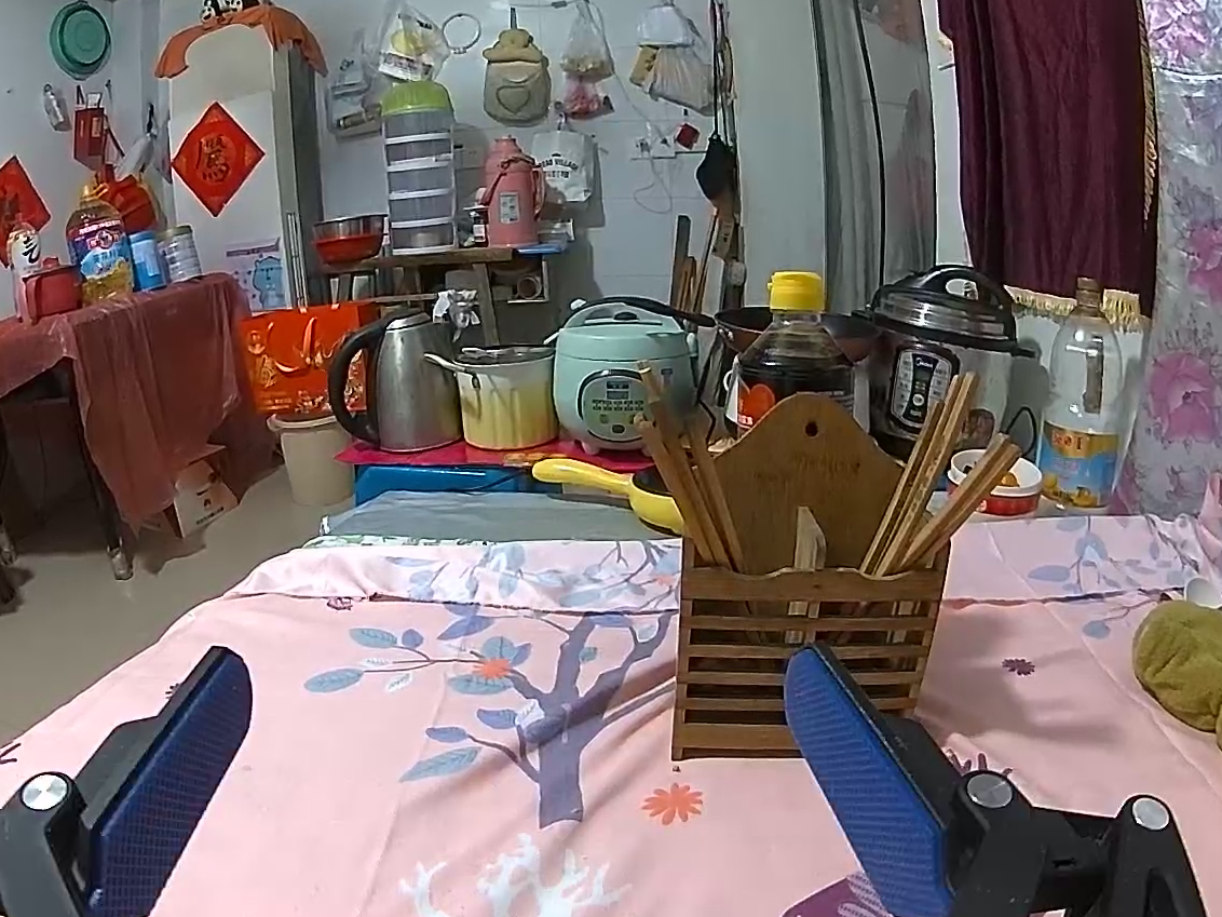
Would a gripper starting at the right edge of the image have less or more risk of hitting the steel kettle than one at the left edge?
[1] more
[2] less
2
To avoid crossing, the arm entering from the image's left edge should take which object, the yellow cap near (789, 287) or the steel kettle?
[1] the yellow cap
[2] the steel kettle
2
